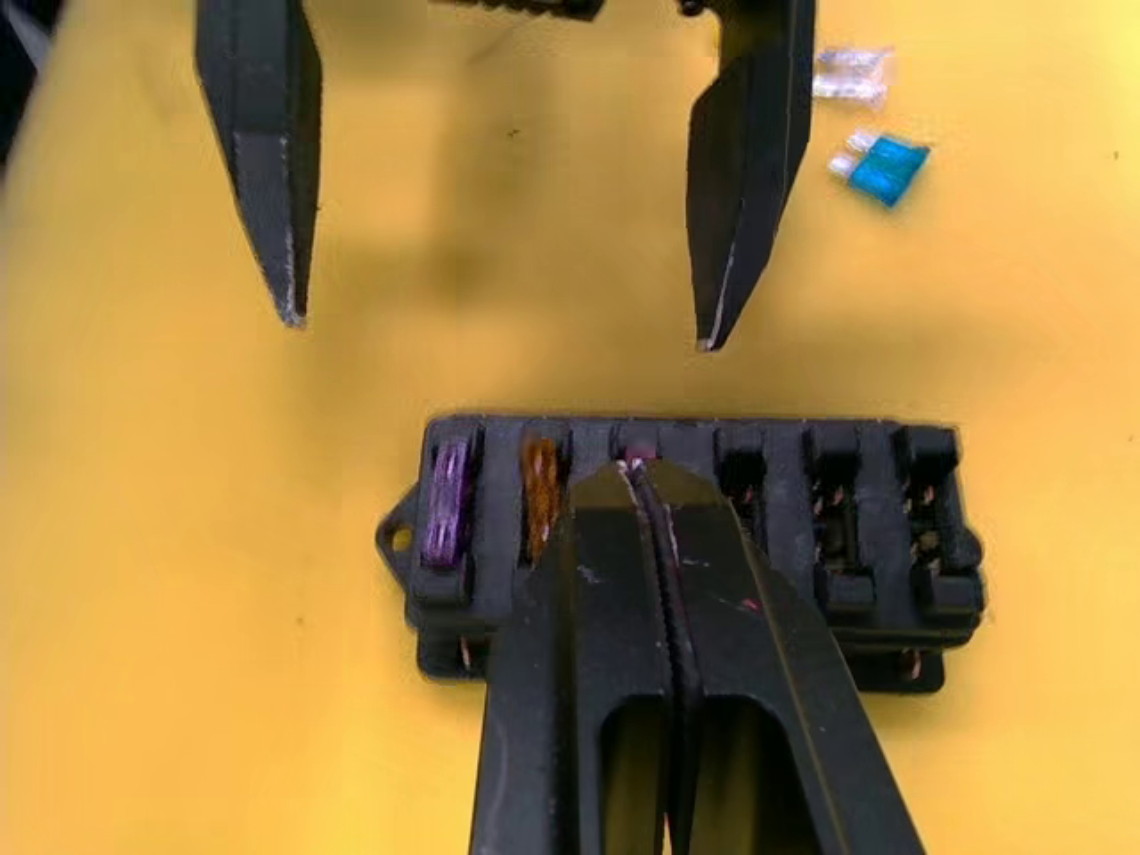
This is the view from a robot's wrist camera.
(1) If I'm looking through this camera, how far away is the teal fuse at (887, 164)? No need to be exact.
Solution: 16 cm
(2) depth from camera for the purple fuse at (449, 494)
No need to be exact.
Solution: 11 cm
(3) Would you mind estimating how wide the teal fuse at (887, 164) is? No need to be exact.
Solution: 2 cm
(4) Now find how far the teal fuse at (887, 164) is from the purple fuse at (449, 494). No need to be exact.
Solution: 13 cm
